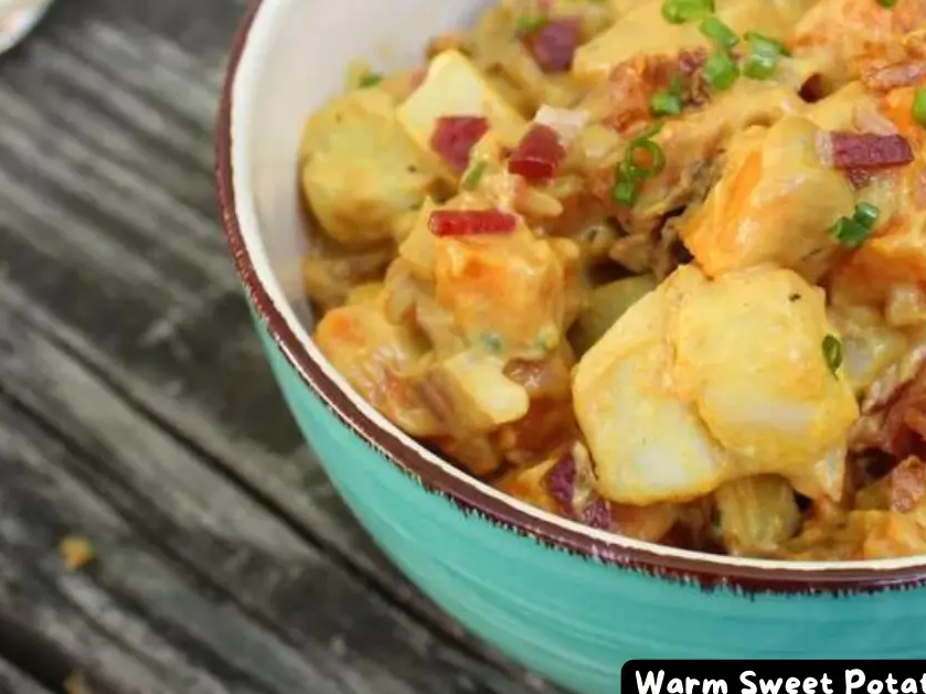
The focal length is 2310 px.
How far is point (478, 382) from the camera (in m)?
0.300
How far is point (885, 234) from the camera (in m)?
0.294
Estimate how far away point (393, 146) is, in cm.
33.5
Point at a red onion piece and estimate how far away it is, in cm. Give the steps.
Location: (470, 222)
Endpoints: (426, 223), (517, 222)
Size in the image = sqrt((517 - 426)^2 + (223 - 222)^2) = 91 px
Physical size: about 1.2 cm
Distance = focal length * physical size / size in the image = 2310 * 1.2 / 91 = 30.5 cm
